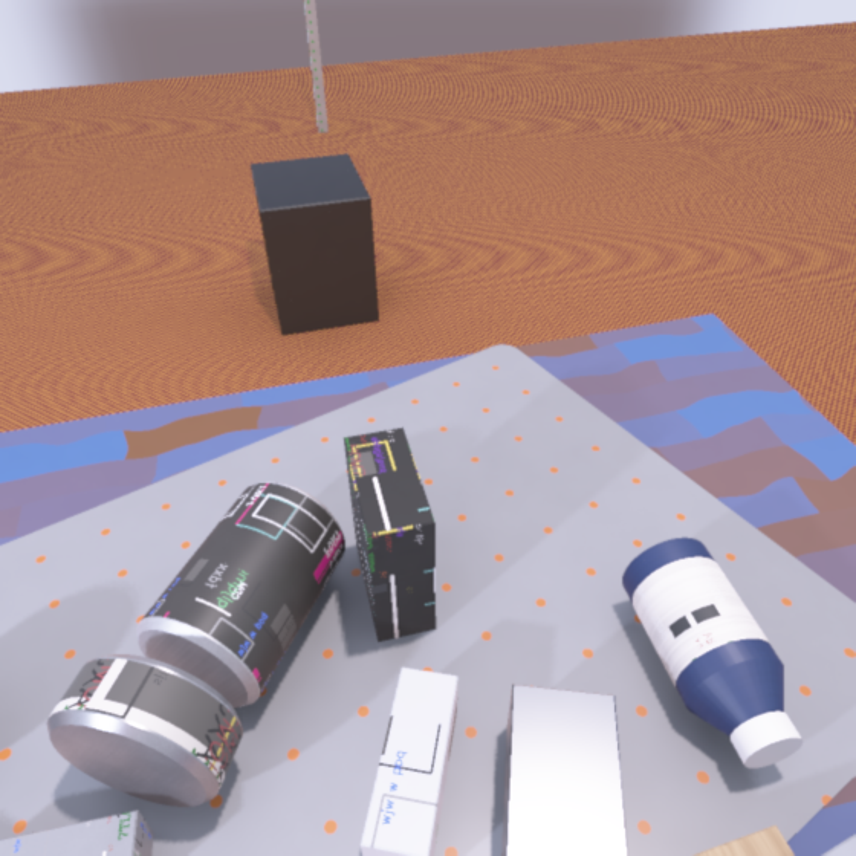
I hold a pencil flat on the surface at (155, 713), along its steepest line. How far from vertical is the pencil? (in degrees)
64
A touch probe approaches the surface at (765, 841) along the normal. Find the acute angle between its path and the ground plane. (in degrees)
90
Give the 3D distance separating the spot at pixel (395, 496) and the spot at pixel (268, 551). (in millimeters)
77
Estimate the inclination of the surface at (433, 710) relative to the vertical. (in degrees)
90
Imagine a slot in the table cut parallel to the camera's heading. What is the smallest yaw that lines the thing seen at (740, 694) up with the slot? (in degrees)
12
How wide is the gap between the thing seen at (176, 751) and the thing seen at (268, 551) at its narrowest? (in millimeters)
15
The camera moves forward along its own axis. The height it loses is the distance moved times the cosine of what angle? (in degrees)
49
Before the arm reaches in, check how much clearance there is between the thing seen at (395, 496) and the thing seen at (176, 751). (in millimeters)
91
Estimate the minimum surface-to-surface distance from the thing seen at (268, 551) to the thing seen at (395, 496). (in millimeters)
8
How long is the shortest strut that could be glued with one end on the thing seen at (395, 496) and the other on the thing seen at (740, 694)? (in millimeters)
114
